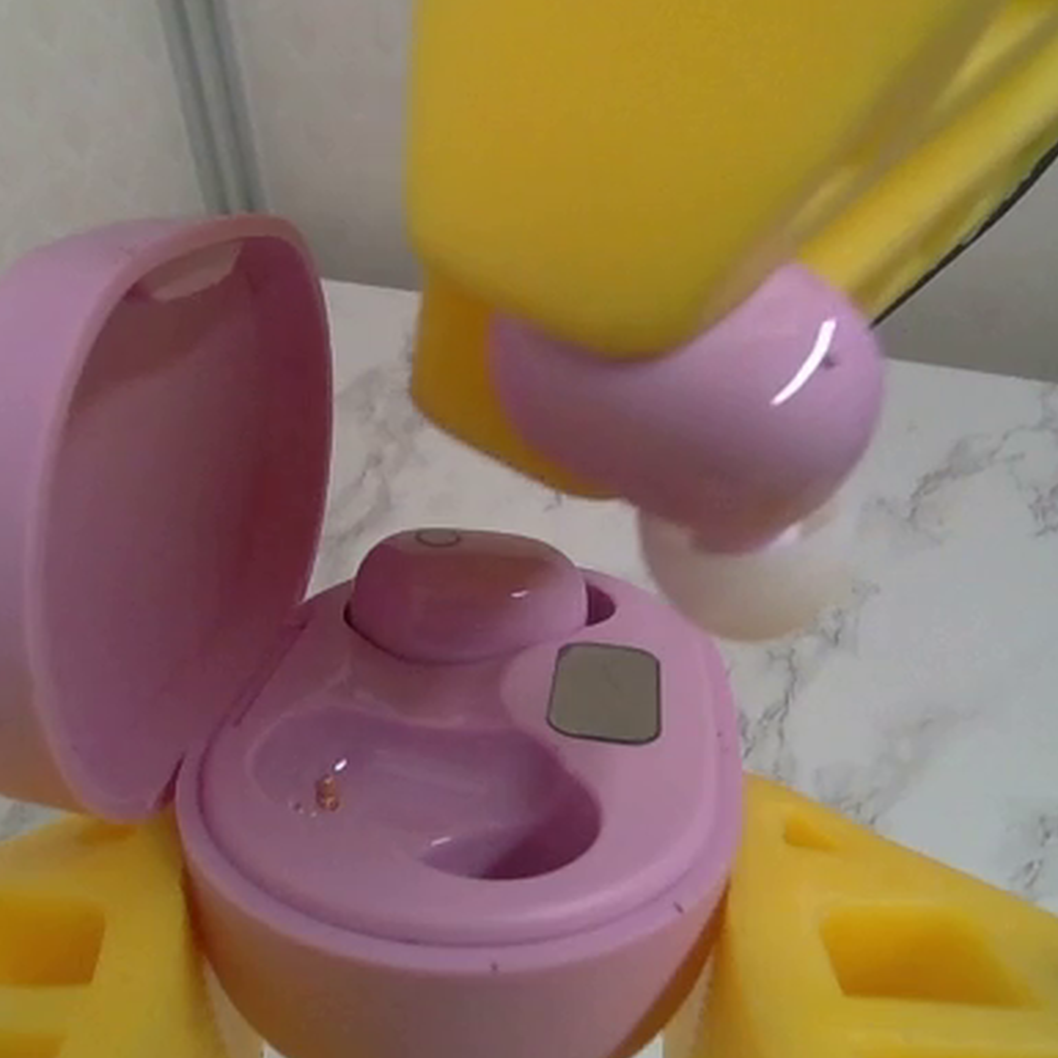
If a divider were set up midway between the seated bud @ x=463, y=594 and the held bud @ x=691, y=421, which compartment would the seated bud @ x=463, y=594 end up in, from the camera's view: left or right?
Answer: left
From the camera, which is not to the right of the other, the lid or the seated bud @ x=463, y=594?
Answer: the lid
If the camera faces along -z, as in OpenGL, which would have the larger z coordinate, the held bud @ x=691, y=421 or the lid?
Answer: the held bud
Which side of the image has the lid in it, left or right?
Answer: left
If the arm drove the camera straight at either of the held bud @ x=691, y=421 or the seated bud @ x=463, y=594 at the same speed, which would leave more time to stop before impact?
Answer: the seated bud
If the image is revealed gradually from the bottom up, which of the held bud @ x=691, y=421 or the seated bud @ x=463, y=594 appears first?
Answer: the seated bud
